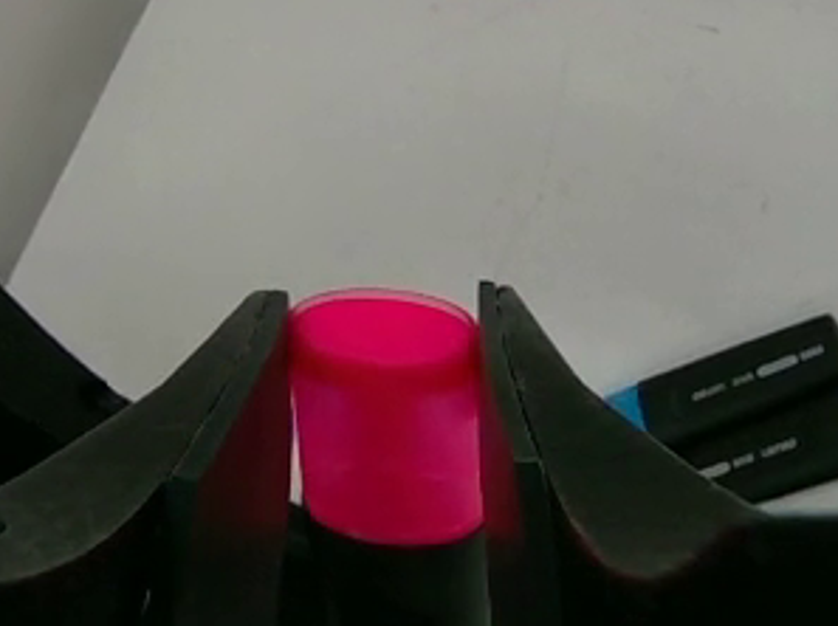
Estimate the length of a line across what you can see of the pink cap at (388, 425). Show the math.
True span ~ 3.5 cm
Endpoints: (382, 292), (394, 543)
Span in the image = sqrt((394 - 382)**2 + (543 - 292)**2) = 251 px
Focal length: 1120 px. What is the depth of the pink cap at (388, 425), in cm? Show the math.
Distance from the camera = focal length * true span / span in the image = 1120 * 3.5 / 251 = 15.6 cm
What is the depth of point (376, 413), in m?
0.14
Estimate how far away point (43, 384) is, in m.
0.20
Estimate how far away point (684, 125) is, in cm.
44.2
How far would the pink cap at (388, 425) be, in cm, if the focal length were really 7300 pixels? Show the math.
Distance from the camera = focal length * true span / span in the image = 7300 * 3.5 / 251 = 101.8 cm
